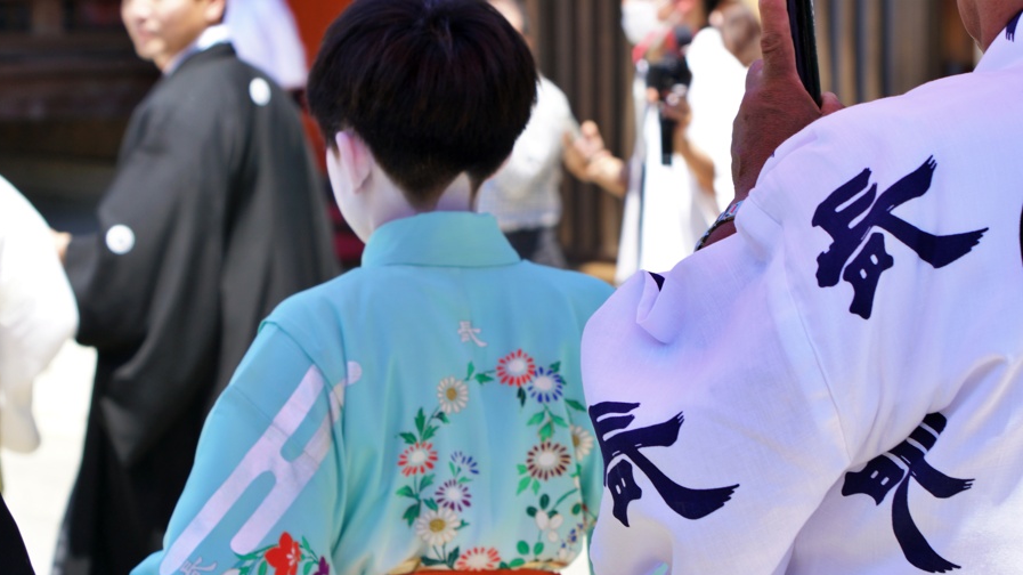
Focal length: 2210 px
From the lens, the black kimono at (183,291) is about 2.98 m away.
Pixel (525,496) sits 2.07 m from the camera.
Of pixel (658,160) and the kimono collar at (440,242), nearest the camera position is the kimono collar at (440,242).
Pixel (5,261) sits 2.89 m from the camera.
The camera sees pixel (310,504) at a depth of 1.99 m.
